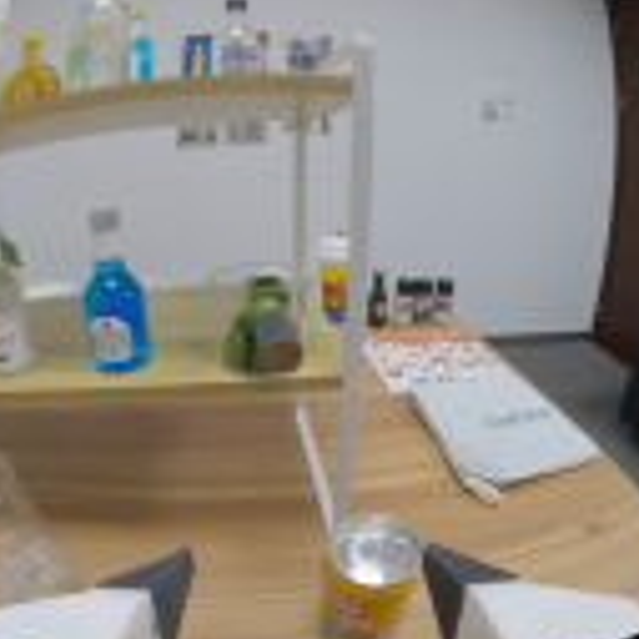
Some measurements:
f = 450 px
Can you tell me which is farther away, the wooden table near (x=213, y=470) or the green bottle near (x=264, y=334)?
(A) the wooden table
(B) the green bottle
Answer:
A
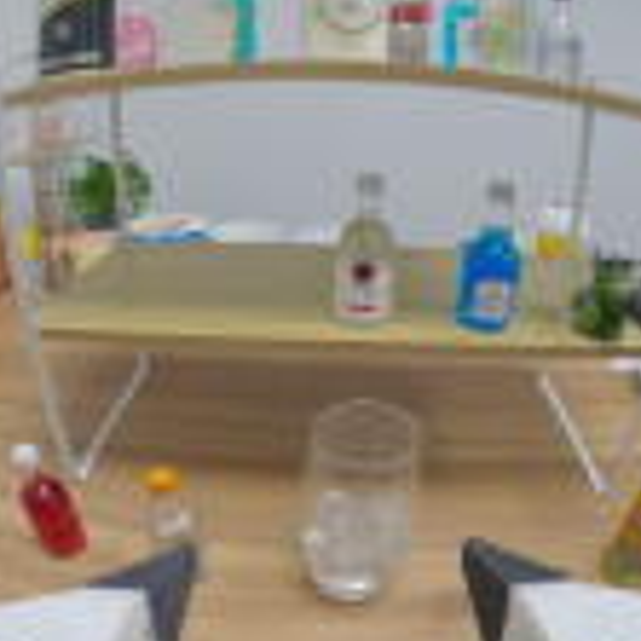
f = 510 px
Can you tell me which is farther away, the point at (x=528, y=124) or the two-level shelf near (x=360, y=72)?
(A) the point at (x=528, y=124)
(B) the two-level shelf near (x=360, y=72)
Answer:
A
